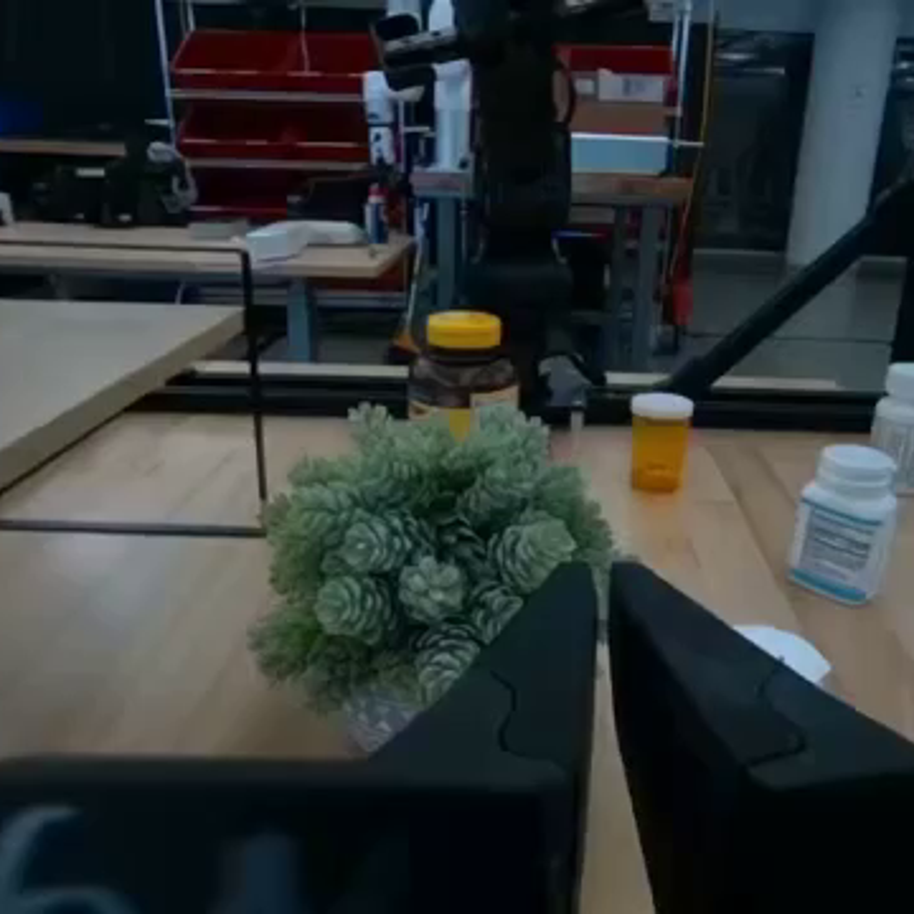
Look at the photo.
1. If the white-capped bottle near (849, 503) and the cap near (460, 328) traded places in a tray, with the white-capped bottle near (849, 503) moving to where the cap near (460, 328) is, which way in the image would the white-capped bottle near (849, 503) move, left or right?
Left
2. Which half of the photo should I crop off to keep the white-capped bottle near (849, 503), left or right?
Left
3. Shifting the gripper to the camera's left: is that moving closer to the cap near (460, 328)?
Yes
